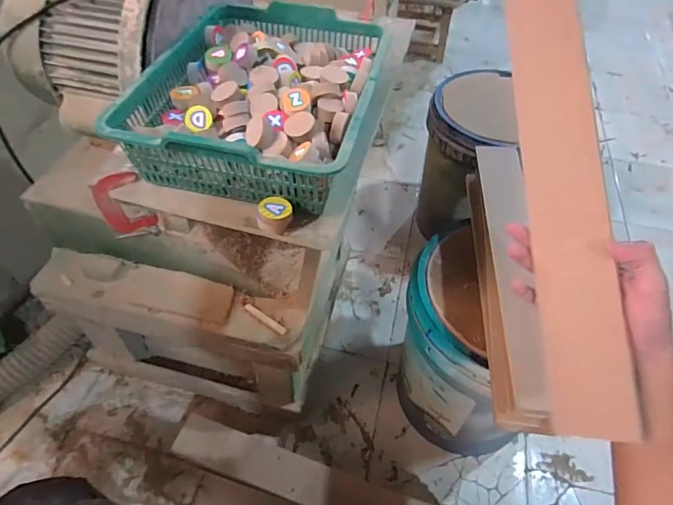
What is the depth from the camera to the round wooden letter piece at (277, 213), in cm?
43.0
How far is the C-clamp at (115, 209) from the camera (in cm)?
49.9
